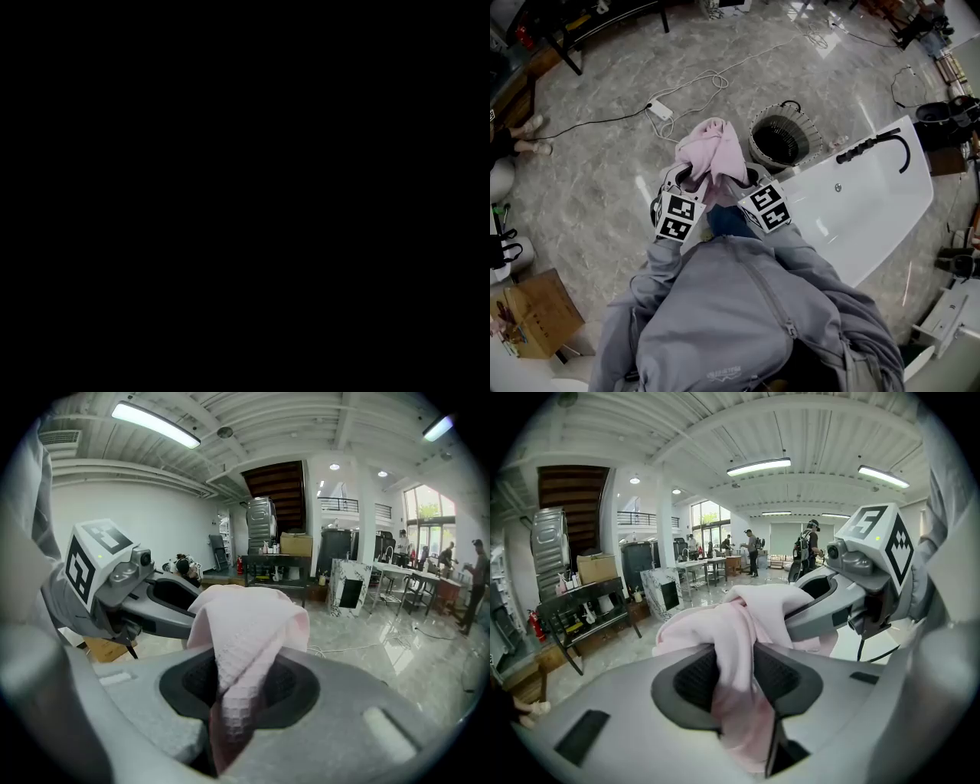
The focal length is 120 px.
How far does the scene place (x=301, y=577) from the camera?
7.308 feet

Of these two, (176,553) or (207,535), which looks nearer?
(176,553)

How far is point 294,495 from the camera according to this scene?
2.286m

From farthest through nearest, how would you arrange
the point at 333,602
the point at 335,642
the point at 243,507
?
the point at 243,507 → the point at 333,602 → the point at 335,642

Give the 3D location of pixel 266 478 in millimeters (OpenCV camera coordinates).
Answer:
(563, -2420, 2055)

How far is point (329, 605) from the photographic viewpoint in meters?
1.567

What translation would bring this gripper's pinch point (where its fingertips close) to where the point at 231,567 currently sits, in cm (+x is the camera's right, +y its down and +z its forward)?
(-34.1, -62.1, 365.3)

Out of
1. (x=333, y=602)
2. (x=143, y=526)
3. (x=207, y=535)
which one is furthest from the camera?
(x=207, y=535)

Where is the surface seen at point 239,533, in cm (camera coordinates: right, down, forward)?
(-11.2, -197.1, 425.0)

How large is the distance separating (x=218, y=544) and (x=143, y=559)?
3.524 metres

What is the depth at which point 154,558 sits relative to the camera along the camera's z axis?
197.3 centimetres

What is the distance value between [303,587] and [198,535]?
2.830 metres

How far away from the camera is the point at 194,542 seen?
282.7cm

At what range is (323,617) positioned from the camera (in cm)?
145.3

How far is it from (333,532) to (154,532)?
3419 mm

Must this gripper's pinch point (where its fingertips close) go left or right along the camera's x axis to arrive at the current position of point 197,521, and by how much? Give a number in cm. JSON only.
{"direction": "left", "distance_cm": 120.5}

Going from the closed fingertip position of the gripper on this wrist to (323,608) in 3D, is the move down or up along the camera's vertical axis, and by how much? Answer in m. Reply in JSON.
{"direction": "down", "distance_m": 0.339}

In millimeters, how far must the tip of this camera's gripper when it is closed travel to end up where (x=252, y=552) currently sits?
2456

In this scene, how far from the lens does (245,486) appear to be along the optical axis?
2460 mm

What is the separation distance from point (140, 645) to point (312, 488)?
3670 mm

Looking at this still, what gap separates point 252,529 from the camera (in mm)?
2263

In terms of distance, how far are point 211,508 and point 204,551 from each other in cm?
138.7

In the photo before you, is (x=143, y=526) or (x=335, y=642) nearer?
(x=335, y=642)

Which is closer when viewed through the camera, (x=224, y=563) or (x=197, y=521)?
(x=197, y=521)

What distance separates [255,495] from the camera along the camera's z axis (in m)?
2.565

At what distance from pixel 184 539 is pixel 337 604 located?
10.864 ft

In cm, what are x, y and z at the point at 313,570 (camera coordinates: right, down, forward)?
(137.0, -27.2, 200.4)
